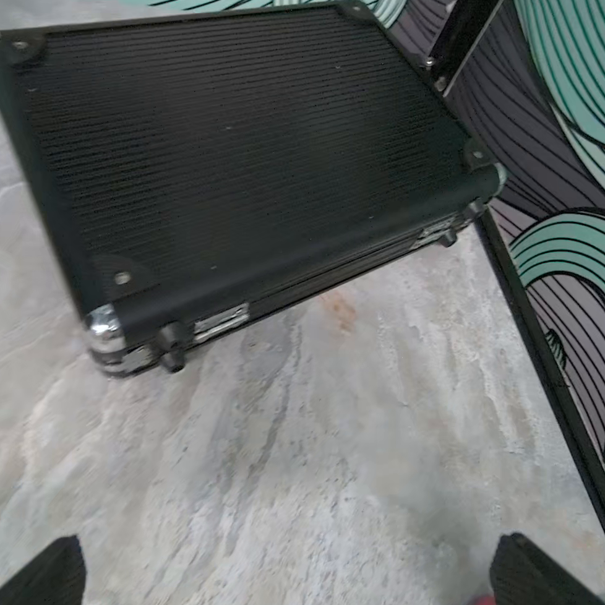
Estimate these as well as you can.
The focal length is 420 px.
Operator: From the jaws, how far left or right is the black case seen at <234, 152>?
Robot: Roughly 3.0 cm to the left.
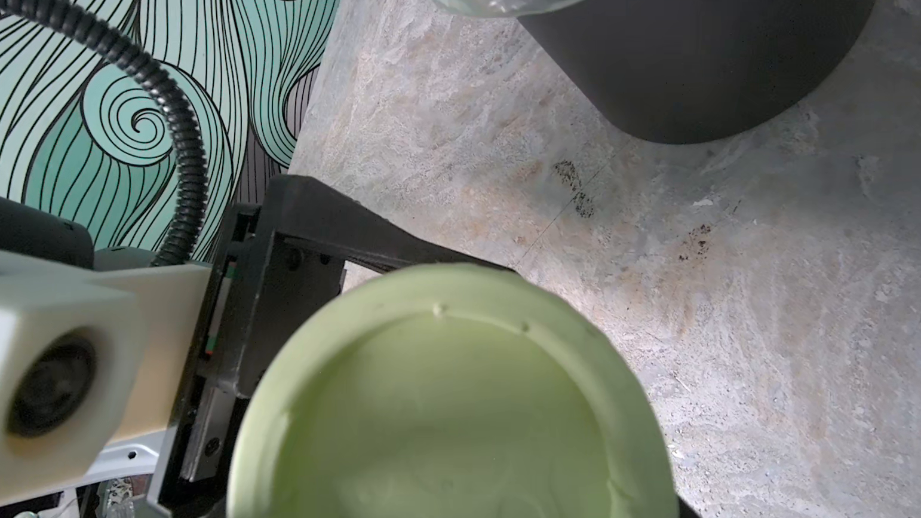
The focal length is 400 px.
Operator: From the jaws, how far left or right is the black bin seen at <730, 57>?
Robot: Roughly 14.3 cm to the right.
